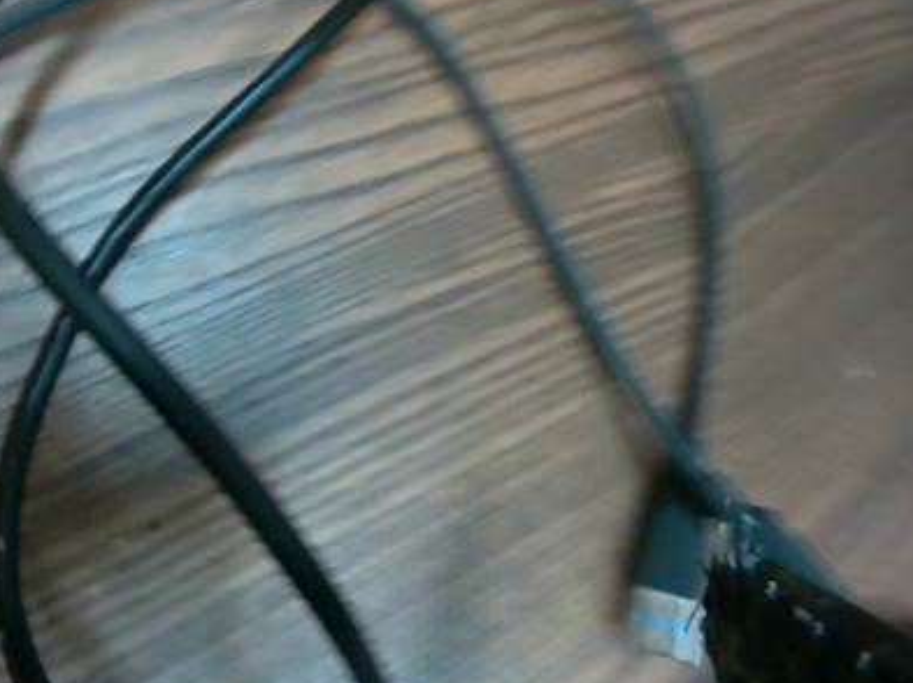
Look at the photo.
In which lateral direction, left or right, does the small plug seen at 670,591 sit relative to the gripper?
Right.
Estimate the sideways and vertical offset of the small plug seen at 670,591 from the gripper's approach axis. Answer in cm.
Right by 7.1 centimeters, then down by 5.7 centimeters.
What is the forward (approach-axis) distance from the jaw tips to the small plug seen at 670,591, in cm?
5.3 centimeters.
